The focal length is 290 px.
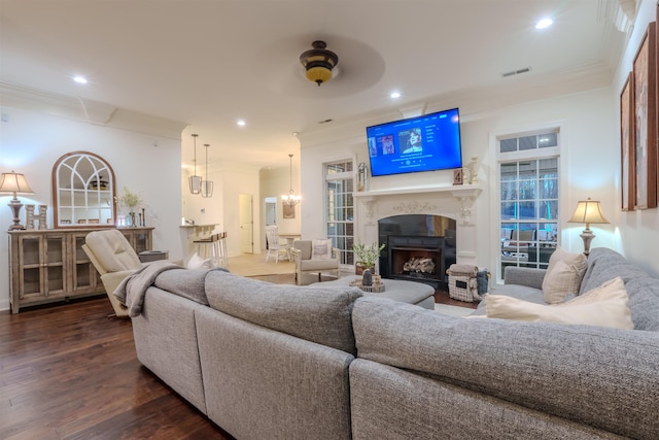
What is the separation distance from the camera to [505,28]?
8.82 ft

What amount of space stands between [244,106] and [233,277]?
3630 mm

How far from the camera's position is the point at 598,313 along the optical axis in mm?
896

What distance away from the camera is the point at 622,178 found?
2828 millimetres

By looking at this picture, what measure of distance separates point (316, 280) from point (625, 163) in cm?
426

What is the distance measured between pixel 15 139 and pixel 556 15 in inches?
246

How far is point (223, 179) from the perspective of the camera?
8.45 metres

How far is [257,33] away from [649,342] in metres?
3.21

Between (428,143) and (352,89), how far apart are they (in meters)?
1.44

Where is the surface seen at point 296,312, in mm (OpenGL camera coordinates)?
(-133, -367, -1167)

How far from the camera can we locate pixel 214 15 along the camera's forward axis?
250 cm

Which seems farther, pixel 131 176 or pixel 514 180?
pixel 131 176

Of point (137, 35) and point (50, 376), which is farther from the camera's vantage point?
point (137, 35)

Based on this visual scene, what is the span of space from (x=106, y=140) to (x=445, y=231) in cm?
547

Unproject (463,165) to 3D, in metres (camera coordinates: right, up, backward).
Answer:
(1.98, 0.80, -4.34)

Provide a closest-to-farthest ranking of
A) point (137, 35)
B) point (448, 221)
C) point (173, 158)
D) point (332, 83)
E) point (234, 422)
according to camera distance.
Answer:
point (234, 422)
point (137, 35)
point (332, 83)
point (448, 221)
point (173, 158)

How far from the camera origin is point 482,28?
2.68m

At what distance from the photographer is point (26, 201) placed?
398 centimetres

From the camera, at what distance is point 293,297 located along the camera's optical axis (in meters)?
1.20

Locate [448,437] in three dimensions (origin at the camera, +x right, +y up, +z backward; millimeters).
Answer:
(307, -560, -760)

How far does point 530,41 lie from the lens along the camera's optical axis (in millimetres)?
2920

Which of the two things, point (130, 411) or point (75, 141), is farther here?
point (75, 141)

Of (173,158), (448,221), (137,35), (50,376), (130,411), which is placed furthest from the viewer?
(173,158)
